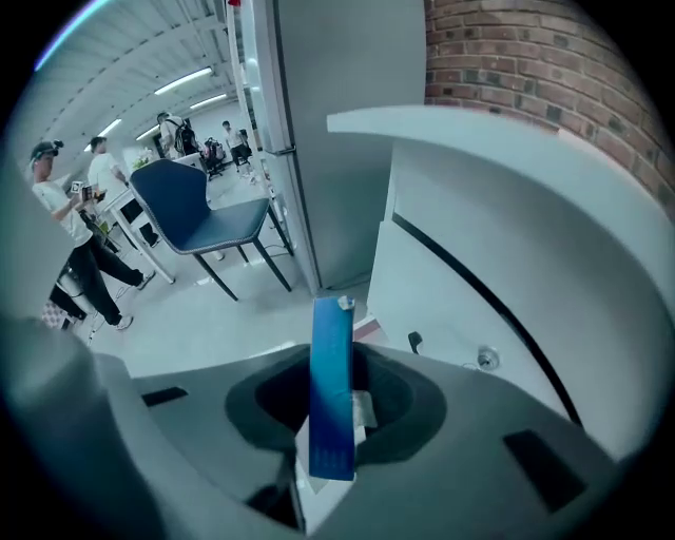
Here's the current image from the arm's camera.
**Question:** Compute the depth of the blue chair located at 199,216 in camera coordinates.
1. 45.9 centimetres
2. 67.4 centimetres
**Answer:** 2

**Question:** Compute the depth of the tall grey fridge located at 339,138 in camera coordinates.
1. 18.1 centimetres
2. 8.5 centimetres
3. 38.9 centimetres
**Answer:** 3

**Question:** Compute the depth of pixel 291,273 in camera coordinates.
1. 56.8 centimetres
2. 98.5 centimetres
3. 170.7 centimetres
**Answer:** 2

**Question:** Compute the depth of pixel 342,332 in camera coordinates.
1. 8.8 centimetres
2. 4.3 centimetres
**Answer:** 1

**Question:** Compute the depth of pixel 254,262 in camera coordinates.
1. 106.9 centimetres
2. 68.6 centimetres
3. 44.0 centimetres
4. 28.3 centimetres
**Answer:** 1

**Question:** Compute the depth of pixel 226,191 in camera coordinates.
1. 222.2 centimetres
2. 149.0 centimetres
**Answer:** 1

